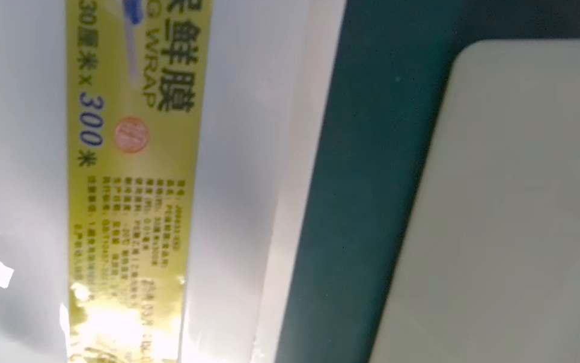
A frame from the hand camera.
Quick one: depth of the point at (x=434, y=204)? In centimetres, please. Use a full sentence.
The camera sees the point at (x=434, y=204) at a depth of 14.9 centimetres.
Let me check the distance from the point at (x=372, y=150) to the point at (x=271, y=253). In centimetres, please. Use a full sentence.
The real-world distance between the point at (x=372, y=150) and the point at (x=271, y=253) is approximately 5.2 centimetres.
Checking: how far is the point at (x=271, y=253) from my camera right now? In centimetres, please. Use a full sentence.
The estimated depth of the point at (x=271, y=253) from the camera is 11.3 centimetres.
